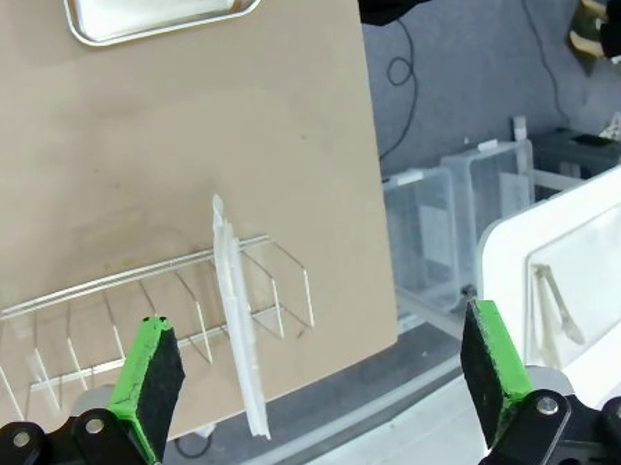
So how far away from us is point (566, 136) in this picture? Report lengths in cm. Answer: I'd estimate 192.4cm.
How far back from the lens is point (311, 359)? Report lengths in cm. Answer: Roughly 60.0cm.
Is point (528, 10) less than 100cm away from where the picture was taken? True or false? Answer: False
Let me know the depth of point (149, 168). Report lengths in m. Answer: About 0.480m from the camera.
